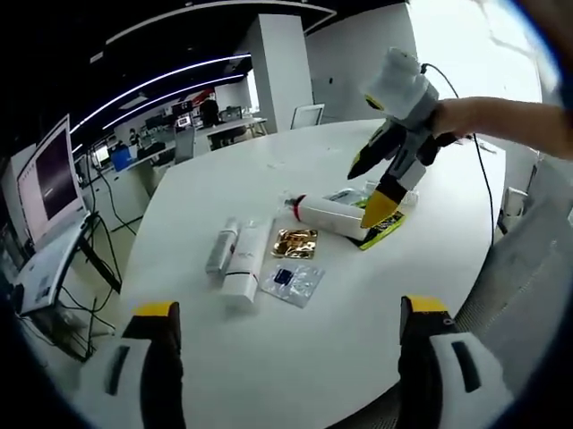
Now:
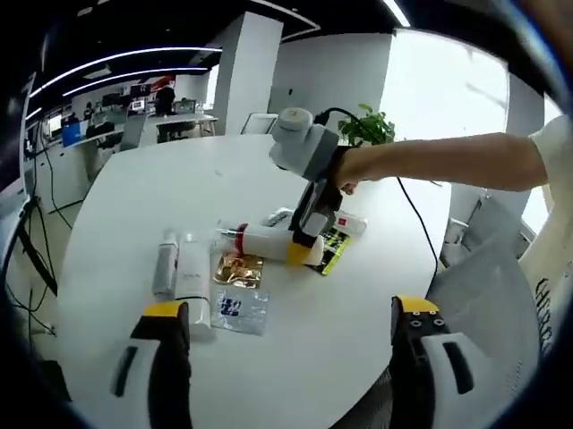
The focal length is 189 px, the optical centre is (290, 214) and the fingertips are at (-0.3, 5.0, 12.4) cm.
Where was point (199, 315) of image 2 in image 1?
[245, 289]
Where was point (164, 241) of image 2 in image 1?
[224, 229]
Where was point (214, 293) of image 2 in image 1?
[268, 266]
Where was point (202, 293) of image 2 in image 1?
[252, 269]
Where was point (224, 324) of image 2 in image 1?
[273, 295]
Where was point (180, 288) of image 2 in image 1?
[232, 266]
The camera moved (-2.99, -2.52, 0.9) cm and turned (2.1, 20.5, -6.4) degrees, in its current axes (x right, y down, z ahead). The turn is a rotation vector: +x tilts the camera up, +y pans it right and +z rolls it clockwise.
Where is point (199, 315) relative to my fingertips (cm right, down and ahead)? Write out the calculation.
In image 1: (245, 289)
Lens distortion: too large to triangulate
Depth by eye ≈ 16.0 cm
Right of the camera ≈ -9.5 cm
Down from the camera ≈ 10.5 cm
Offset = (right, down, depth) − fingertips = (-9.5, 10.5, 16.0) − (-0.3, 5.0, 12.4) = (-9.2, 5.5, 3.6) cm
Would the fingertips close on that exact spot? no
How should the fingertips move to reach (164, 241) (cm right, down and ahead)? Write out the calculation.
In image 1: (224, 229)
Lens distortion: too large to triangulate
Depth by eye ≈ 23.3 cm
Right of the camera ≈ -18.6 cm
Down from the camera ≈ 4.1 cm
Offset = (right, down, depth) − fingertips = (-18.6, 4.1, 23.3) − (-0.3, 5.0, 12.4) = (-18.3, -0.9, 10.9) cm
Would the fingertips close on that exact spot? no
